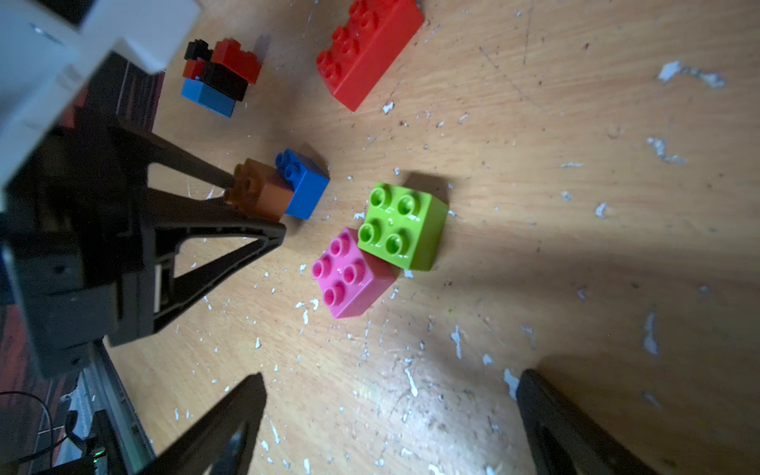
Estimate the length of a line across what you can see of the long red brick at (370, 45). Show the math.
Physical span ~ 3.7 cm
Endpoints: (344, 25), (392, 62)
Span in the image = sqrt((392 - 344)**2 + (62 - 25)**2) = 61 px
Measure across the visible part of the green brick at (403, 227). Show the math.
Physical span ~ 3.6 cm
Endpoints: (365, 216), (440, 238)
Span in the image = sqrt((440 - 365)**2 + (238 - 216)**2) = 78 px
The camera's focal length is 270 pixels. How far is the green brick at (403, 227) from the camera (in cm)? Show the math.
Depth = focal length * physical span / span in the image = 270 * 3.6 / 78 = 12.5 cm
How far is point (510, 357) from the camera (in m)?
0.101
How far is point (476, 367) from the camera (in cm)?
10.7
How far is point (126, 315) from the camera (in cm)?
12.0
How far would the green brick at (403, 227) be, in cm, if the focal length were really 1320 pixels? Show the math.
Depth = focal length * physical span / span in the image = 1320 * 3.6 / 78 = 60.9 cm
